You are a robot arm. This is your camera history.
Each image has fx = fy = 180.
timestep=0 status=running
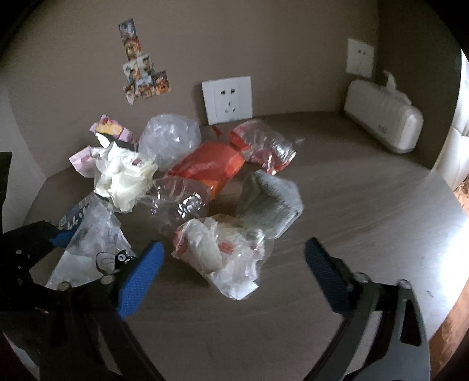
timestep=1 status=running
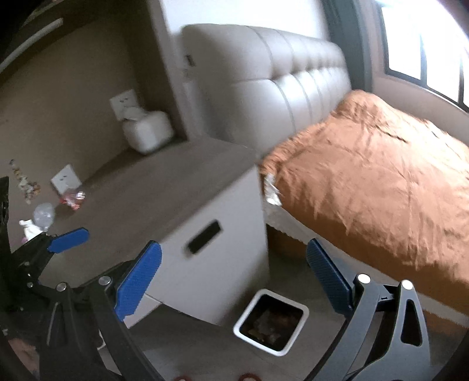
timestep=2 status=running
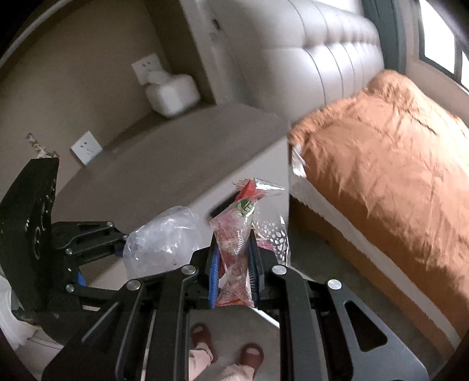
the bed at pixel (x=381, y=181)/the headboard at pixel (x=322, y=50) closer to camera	The bed.
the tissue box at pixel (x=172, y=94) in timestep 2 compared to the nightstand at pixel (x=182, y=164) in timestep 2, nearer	The nightstand.
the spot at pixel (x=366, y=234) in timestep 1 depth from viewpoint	42.6cm.
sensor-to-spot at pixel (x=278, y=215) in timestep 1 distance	62.2cm.
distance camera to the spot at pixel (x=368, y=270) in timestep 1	42.4cm.
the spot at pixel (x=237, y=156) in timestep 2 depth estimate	26.1cm.
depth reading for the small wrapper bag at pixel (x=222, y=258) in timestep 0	10.7cm.
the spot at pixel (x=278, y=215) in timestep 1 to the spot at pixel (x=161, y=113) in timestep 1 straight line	49.6cm.
